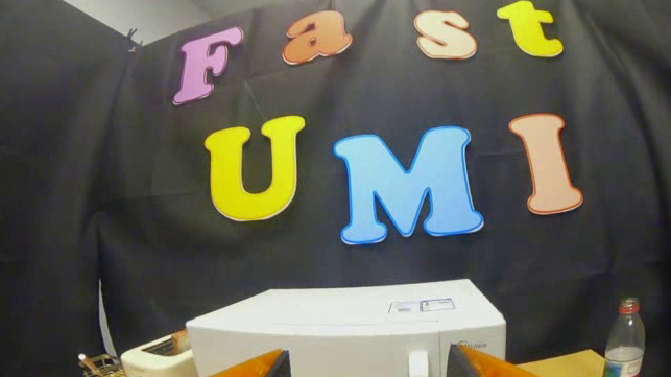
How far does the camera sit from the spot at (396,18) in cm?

97.2 centimetres, roughly.

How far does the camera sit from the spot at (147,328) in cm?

86.6 centimetres, roughly.

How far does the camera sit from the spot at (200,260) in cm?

89.0 centimetres, roughly.

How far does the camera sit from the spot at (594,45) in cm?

74.9 centimetres, roughly.

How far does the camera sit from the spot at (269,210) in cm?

88.0 centimetres, roughly.

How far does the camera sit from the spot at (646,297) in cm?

53.8 centimetres, roughly.

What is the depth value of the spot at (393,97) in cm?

88.5 centimetres, roughly.

